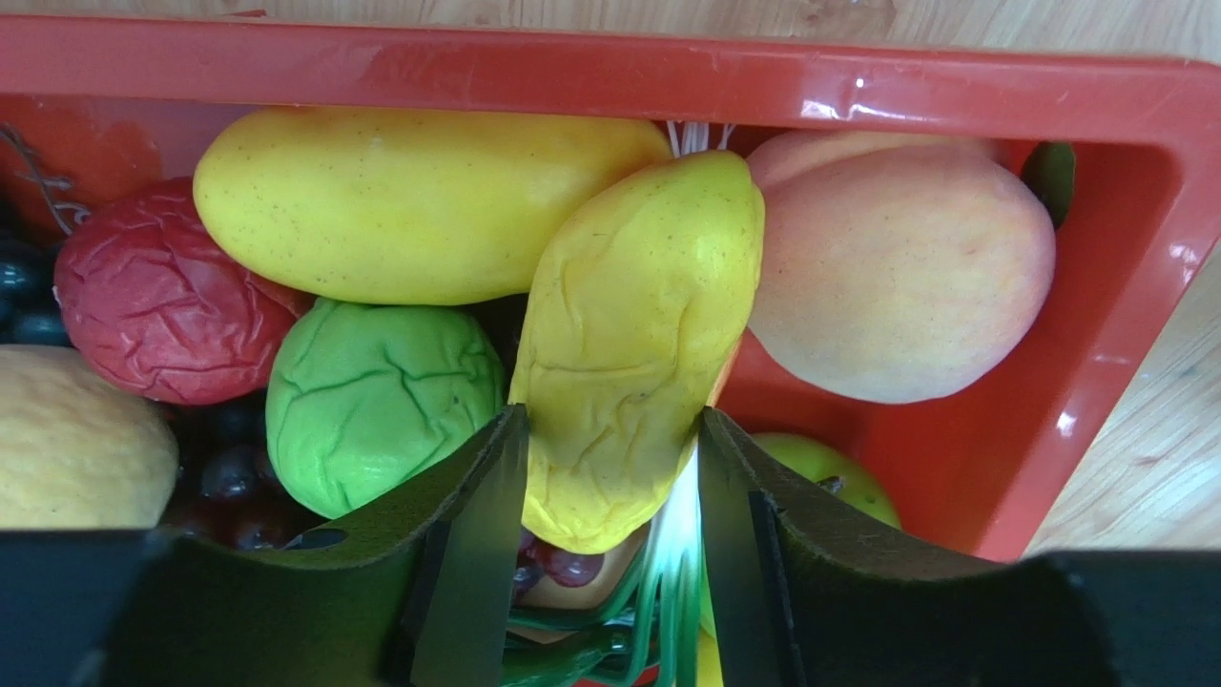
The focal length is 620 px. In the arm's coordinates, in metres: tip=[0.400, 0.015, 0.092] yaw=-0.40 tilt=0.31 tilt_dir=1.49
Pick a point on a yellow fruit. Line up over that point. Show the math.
Yellow fruit: at (646, 280)
Going straight down, the gripper lands at: (616, 428)
Offset right in the picture ≈ 0.006 m
Offset up in the picture ≈ 0.043 m
Picture right, in the arm's axes = (cos(yaw), sin(yaw)) = (cos(-0.40), sin(-0.40)) = (0.921, -0.389)
Picture up, in the arm's axes = (-sin(yaw), cos(yaw)) = (0.389, 0.921)
Move = offset right × picture right + offset up × picture up = 0.006 × (0.921, -0.389) + 0.043 × (0.389, 0.921) = (0.022, 0.037) m
New position = tip + move = (0.400, 0.015) + (0.022, 0.037) = (0.422, 0.052) m
Length of the move = √(0.022² + 0.037²) = 0.043 m
Lined up already (within 0.02 m)? 0.043 ≥ 0.02, so no
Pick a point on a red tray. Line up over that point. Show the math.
Red tray: at (120, 87)
Going straight down, the gripper lands at: (616, 428)
Offset right in the picture ≈ -0.092 m
Offset up in the picture ≈ 0.075 m
Picture right, in the arm's axes = (cos(yaw), sin(yaw)) = (cos(-0.40), sin(-0.40)) = (0.921, -0.389)
Picture up, in the arm's axes = (-sin(yaw), cos(yaw)) = (0.389, 0.921)
Move = offset right × picture right + offset up × picture up = -0.092 × (0.921, -0.389) + 0.075 × (0.389, 0.921) = (-0.056, 0.105) m
New position = tip + move = (0.400, 0.015) + (-0.056, 0.105) = (0.344, 0.120) m
Length of the move = √((-0.056)² + 0.105²) = 0.119 m
Lined up already (within 0.02 m)? 0.119 ≥ 0.02, so no
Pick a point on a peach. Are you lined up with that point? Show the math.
Peach: at (909, 239)
Going straight down, the gripper lands at: (616, 428)
Offset right in the picture ≈ 0.060 m
Offset up in the picture ≈ 0.046 m
Picture right, in the arm's axes = (cos(yaw), sin(yaw)) = (cos(-0.40), sin(-0.40)) = (0.921, -0.389)
Picture up, in the arm's axes = (-sin(yaw), cos(yaw)) = (0.389, 0.921)
Move = offset right × picture right + offset up × picture up = 0.060 × (0.921, -0.389) + 0.046 × (0.389, 0.921) = (0.073, 0.019) m
New position = tip + move = (0.400, 0.015) + (0.073, 0.019) = (0.473, 0.034) m
Length of the move = √(0.073² + 0.019²) = 0.075 m
Lined up (within 0.02 m)? 0.075 ≥ 0.02, so no
